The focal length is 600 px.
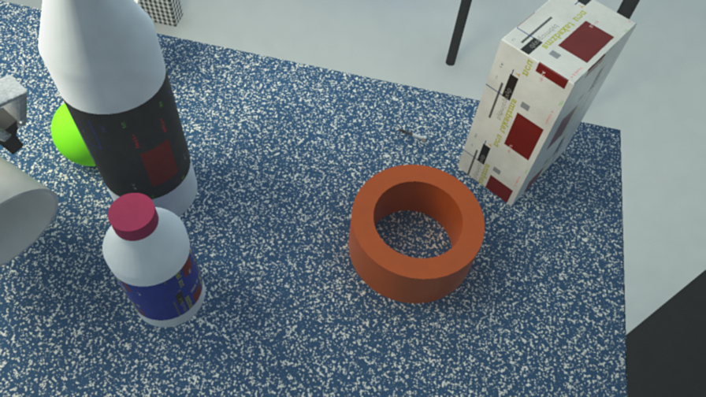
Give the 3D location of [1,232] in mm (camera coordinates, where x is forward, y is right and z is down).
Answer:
(484, -282, 27)

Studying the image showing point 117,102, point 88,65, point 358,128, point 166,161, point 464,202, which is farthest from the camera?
point 358,128

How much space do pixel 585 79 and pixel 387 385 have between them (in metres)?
0.28

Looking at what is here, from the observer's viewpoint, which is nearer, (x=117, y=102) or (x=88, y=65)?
(x=88, y=65)

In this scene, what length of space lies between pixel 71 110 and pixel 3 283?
179 millimetres

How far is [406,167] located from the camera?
53.6 cm

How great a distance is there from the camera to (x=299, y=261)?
0.53 metres

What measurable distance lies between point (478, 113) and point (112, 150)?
304 millimetres

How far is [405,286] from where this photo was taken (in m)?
0.49

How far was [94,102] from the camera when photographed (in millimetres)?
408

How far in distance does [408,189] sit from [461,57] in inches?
54.19

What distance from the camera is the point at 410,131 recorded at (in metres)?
0.62

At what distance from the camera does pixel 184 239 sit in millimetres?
433

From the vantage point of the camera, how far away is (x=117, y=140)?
0.44 metres

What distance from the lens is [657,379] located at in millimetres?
898

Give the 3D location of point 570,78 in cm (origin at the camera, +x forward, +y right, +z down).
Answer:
(44.3, 16.0, -8.8)

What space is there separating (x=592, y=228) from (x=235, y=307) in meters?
0.34

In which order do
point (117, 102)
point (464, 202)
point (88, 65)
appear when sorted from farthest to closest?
point (464, 202) → point (117, 102) → point (88, 65)

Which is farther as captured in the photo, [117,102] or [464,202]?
[464,202]

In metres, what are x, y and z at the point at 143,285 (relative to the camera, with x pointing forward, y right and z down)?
(0.426, -0.148, 0.061)

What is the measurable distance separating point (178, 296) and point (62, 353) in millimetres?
109

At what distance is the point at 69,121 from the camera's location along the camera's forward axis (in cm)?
52.9
